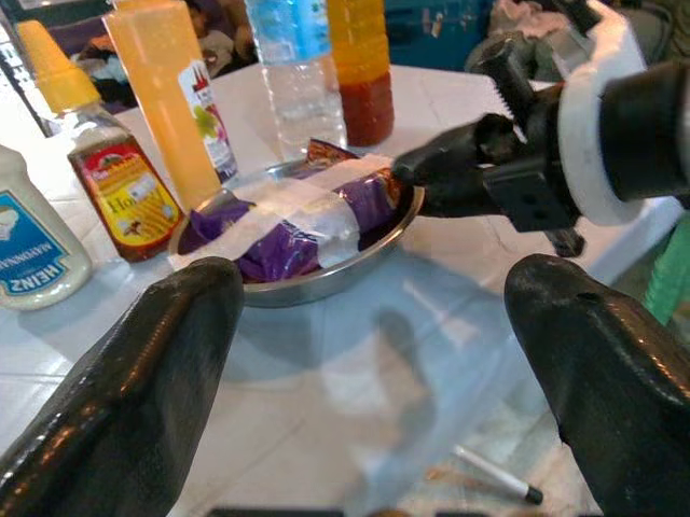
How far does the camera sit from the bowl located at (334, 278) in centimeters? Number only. 23.5
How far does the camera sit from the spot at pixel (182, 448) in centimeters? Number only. 7.1
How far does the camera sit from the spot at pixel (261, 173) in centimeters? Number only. 34.4
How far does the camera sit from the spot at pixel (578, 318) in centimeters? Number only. 7.3
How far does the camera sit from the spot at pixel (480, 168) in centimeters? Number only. 21.0
